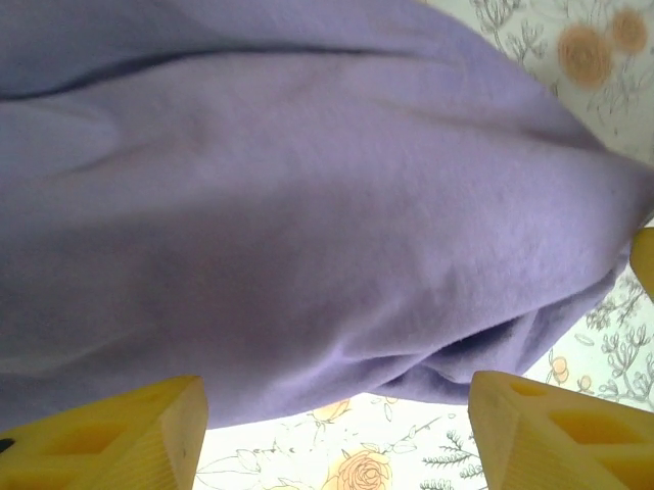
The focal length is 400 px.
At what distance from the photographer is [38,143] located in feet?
0.413

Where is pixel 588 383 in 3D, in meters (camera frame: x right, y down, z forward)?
(0.140, 0.075, 0.214)

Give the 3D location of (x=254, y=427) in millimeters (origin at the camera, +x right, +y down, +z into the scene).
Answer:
(-31, 75, 164)

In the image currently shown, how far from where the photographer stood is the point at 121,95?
0.427ft

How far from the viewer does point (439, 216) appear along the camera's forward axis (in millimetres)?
129

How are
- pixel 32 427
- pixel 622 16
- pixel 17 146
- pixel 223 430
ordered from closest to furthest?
pixel 32 427
pixel 17 146
pixel 223 430
pixel 622 16

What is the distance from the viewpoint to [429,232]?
129mm

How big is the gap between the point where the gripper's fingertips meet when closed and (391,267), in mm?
47

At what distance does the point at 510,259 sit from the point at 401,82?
0.072 m

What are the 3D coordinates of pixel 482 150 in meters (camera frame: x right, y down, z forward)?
(0.051, -0.032, 0.133)

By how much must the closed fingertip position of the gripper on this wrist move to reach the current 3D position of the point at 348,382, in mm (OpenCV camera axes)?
(5, 15, 50)

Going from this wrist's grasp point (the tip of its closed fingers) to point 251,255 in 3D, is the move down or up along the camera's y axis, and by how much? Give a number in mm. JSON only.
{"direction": "up", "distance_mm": 31}

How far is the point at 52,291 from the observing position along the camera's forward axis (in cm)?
12.5

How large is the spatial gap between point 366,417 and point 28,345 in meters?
0.131

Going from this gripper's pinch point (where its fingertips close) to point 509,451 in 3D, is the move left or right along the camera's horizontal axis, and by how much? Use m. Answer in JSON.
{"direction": "right", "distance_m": 0.032}

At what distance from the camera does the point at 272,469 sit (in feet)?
0.540

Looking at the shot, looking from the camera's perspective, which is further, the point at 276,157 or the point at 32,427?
the point at 276,157

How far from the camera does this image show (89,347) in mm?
125

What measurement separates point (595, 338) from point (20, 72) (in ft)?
0.924

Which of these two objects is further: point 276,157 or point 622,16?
point 622,16

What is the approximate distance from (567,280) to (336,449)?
4.58 inches

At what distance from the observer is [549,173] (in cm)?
13.2

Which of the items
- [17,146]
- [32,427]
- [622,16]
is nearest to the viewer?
[32,427]

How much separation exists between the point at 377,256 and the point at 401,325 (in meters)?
0.024

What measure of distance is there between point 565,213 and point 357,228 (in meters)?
0.069

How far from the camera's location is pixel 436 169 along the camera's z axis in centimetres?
13.1
